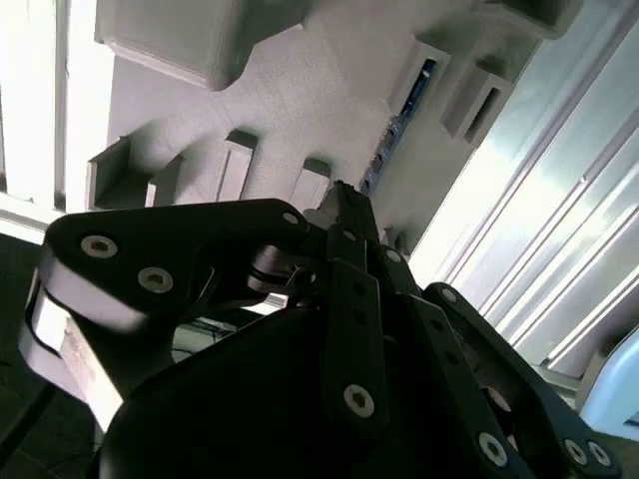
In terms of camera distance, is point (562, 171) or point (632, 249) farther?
point (632, 249)

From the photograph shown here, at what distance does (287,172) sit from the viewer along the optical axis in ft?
0.800

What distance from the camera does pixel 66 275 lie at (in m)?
0.070

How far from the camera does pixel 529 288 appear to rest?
11.38 inches

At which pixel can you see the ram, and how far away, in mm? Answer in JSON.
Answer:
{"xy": [401, 119], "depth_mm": 203}

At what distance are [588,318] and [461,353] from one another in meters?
0.274

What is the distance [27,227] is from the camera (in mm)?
287

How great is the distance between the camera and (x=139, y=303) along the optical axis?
70 millimetres

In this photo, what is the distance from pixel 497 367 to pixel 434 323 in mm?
22

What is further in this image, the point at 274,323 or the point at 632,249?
the point at 632,249

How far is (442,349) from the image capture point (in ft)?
0.287

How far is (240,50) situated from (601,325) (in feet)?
1.109

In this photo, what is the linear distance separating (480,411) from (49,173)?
293 mm

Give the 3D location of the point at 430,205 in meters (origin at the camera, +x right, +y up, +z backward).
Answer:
(0.072, 0.020, -0.253)

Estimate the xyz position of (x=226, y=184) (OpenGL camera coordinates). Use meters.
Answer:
(-0.056, 0.032, -0.240)

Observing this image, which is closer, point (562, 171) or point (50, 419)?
point (562, 171)

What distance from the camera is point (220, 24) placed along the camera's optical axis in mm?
80

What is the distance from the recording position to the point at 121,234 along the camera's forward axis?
82mm
